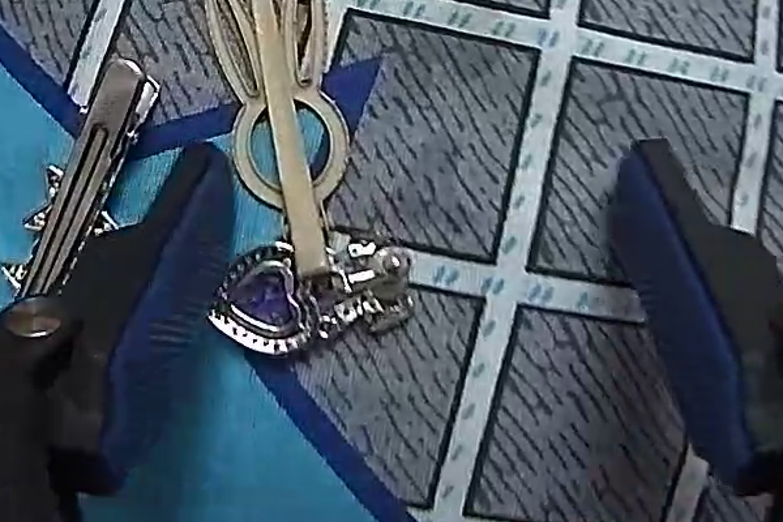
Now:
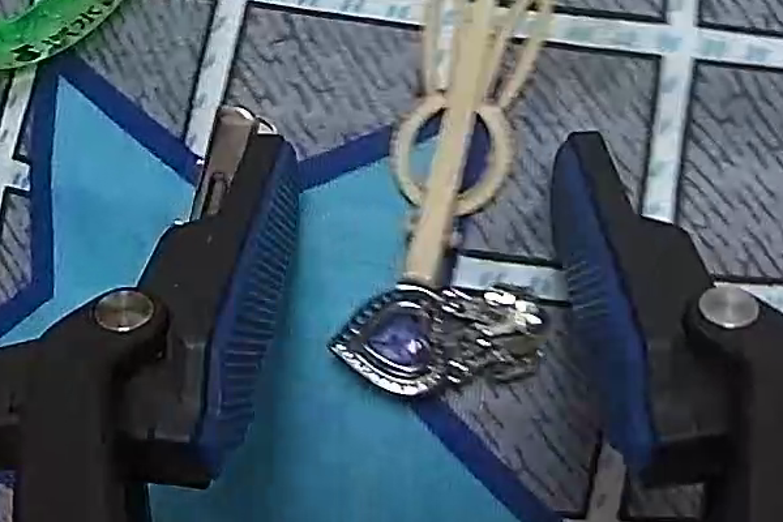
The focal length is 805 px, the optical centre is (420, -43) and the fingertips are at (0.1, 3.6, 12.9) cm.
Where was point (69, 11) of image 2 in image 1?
out of view
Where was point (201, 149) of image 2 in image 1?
[83, 99]
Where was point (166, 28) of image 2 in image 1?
out of view
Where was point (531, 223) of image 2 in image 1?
[393, 203]
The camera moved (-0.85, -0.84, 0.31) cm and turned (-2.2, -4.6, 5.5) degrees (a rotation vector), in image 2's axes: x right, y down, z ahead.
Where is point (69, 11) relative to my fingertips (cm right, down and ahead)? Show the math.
Match in image 1: out of view, so can't triangulate
Depth by eye ≈ 13.3 cm
Right of the camera ≈ -6.2 cm
Down from the camera ≈ 0.9 cm
Offset = (right, down, depth) − fingertips = (-6.2, 0.9, 13.3) − (0.1, 3.6, 12.9) = (-6.3, -2.7, 0.4) cm
Would closing now pinch that exact spot? no
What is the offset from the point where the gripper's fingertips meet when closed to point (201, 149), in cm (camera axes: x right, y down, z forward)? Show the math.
Match in image 1: (83, 99)
Lens distortion: noticeable, but triangulation still works here
With the camera's turn undone = (83, 99) rotated by (2.2, 4.6, -5.5) degrees = (171, 91)
Disparity in y = 91 − 149 = -58 px
Pixels from centre = 91 − (-43) = 134 px
Depth = (focal length × move down − pixels from centre × move ahead) ÷ disparity = (805 × (-0.84) − 134 × 0.31) ÷ (-58) = (-676.2 − 41.54) ÷ (-58) = -717.74 ÷ (-58) = 12.4 cm
Right of the camera ≈ -3.5 cm
Down from the camera ≈ 3.1 cm
Offset = (right, down, depth) − fingertips = (-3.5, 3.1, 12.4) − (0.1, 3.6, 12.9) = (-3.6, -0.5, -0.5) cm
Would closing now pinch that exact spot? maybe
